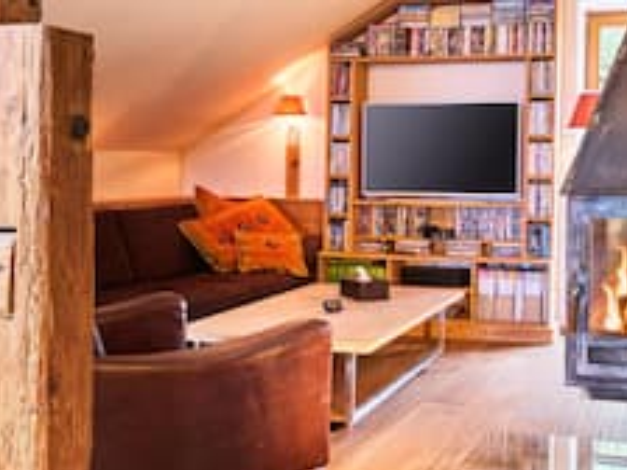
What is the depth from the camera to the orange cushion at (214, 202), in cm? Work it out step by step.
Edges: (194, 200), (230, 201)
True span across the view ≈ 22.2 cm
Span in pixels = √((230 - 194)² + (201 - 200)²) = 36 px
Focal length ≈ 1040 px
Depth = focal length × true span / span in pixels = 1040 × 22.2 / 36 = 641.3 cm
